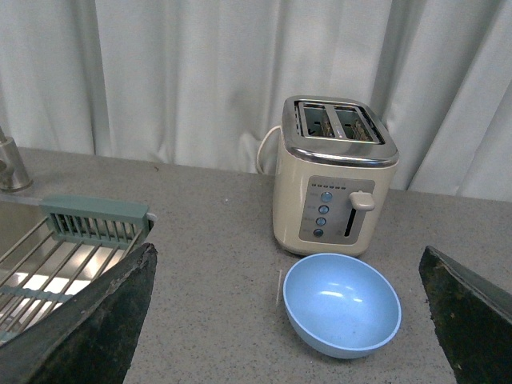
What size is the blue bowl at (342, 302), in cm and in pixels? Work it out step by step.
Physical size ≈ 13.5 cm
Edges: (308, 256), (372, 352)
Size in the image = √((372 − 308)² + (352 − 256)²) = 115 px
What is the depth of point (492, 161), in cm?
62.7
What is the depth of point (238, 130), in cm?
65.4
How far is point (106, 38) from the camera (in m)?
0.568
